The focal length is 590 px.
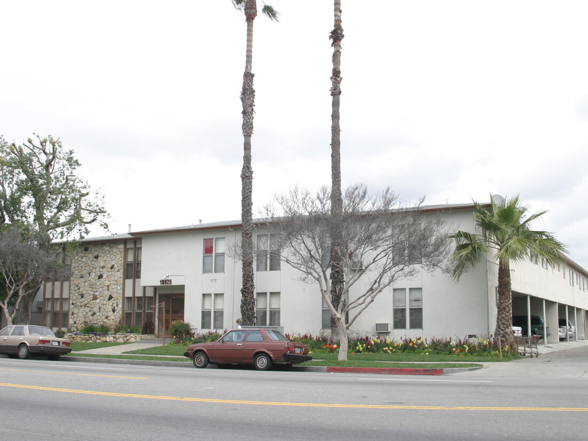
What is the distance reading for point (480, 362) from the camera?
1970 centimetres

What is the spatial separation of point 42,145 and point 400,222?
76.1 feet

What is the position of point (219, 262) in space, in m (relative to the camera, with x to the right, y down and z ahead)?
(-3.82, 2.13, 30.12)

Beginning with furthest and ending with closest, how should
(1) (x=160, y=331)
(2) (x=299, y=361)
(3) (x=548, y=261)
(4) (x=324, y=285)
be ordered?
1. (1) (x=160, y=331)
2. (4) (x=324, y=285)
3. (3) (x=548, y=261)
4. (2) (x=299, y=361)

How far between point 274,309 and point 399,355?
8005 mm

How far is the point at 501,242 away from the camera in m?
22.5

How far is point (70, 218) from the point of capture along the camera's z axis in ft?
112

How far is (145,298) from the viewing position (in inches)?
1319

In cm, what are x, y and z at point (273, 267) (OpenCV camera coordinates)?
(-101, 228, 2862)

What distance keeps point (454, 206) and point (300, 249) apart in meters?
7.25

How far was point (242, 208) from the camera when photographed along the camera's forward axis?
2545cm

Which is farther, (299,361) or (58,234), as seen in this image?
(58,234)

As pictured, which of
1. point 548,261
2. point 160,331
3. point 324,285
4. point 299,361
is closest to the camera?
point 299,361

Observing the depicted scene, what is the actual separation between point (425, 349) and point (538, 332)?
47.8ft

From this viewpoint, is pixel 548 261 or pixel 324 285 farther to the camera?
pixel 324 285

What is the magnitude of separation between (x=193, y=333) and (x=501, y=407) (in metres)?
22.7

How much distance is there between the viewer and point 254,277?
2850 centimetres

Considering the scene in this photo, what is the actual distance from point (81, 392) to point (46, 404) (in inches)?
53.3

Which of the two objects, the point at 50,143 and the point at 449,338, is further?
the point at 50,143

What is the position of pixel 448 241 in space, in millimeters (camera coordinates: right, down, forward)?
(5855, 807, 22294)

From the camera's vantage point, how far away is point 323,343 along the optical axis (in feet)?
83.2

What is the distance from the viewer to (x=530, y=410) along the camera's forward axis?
8.84 m

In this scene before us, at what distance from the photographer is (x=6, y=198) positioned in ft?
111
